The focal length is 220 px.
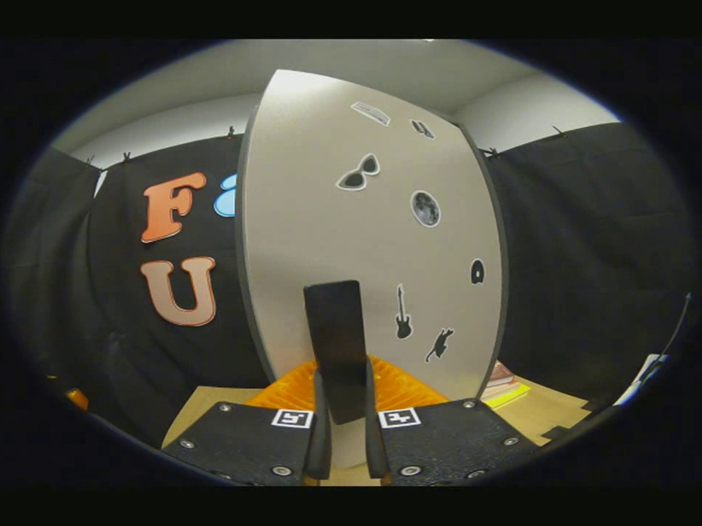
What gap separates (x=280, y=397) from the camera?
83mm

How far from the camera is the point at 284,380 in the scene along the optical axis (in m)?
0.102

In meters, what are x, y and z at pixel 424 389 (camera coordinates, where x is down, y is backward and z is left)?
(0.072, -0.090, -0.039)

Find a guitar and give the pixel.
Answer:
(402,318)

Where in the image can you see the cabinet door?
(343, 234)

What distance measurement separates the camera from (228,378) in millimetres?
509

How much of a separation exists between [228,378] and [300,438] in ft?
2.214

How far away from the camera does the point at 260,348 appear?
0.125m

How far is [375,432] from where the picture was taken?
55 mm

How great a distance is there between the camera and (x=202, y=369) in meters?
0.466

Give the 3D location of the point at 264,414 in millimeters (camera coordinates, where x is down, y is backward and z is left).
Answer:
(66, -60, 34)

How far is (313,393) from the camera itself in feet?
0.294

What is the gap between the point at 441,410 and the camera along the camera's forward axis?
6.2 centimetres

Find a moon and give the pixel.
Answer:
(425, 208)
